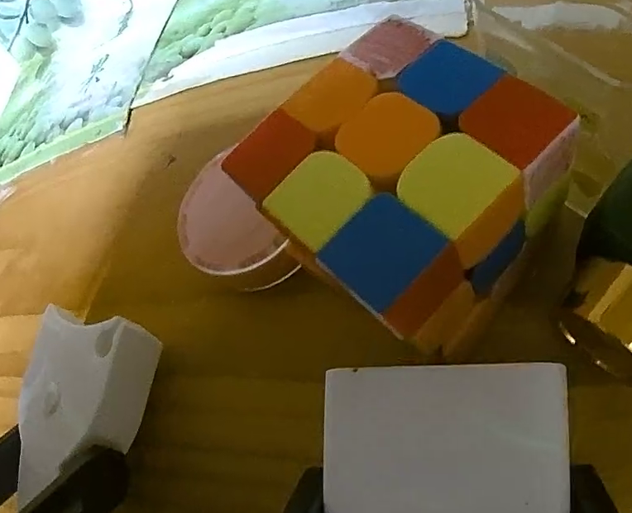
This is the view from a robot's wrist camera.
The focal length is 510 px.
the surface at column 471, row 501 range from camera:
9 centimetres
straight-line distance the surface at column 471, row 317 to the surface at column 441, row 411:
3 centimetres
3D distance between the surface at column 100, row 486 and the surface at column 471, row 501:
10 centimetres
